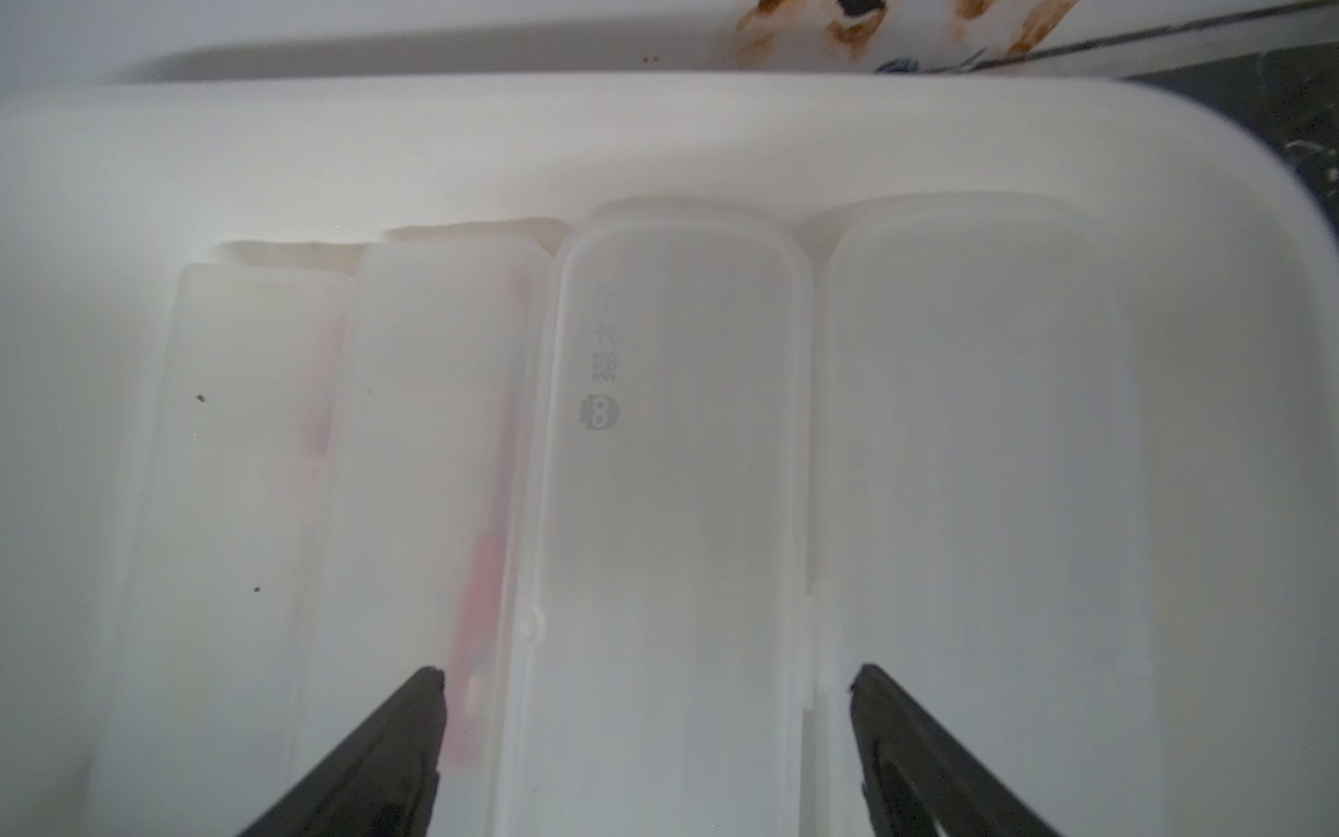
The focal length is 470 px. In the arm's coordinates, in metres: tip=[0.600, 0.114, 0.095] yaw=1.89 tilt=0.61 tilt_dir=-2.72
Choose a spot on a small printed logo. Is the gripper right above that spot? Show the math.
Small printed logo: pixel (602, 412)
Going straight down, the gripper lands at: (659, 650)
Gap right in the picture ≈ -0.016 m
Gap up in the picture ≈ 0.057 m
Picture right, in the arm's axes = (cos(yaw), sin(yaw)) = (cos(1.89), sin(1.89)) = (-0.314, 0.949)
Picture up, in the arm's axes = (-sin(yaw), cos(yaw)) = (-0.949, -0.314)
Move = gap right × picture right + gap up × picture up = -0.016 × (-0.314, 0.949) + 0.057 × (-0.949, -0.314) = (-0.049, -0.033) m
New position = tip + move = (0.600, 0.114) + (-0.049, -0.033) = (0.551, 0.081) m
Distance to move = √((-0.049)² + (-0.033)²) = 0.059 m
Lined up (within 0.02 m)? 0.059 ≥ 0.02, so no
